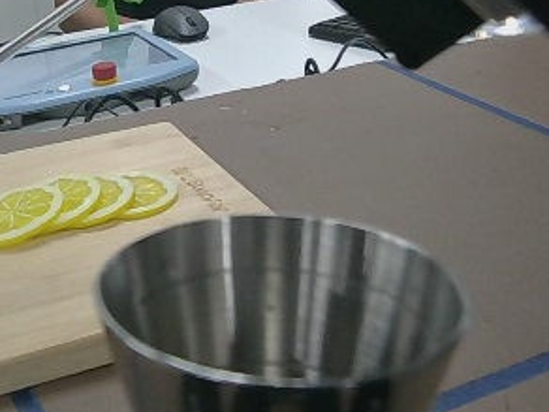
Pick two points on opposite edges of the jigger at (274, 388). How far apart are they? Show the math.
Real size ≈ 3.9 cm
Edge pixels: (126, 388), (437, 388)
Size in pixels = 437 − 126 = 311 px
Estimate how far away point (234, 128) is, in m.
0.660
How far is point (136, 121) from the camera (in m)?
0.682
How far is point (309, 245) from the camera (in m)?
0.142
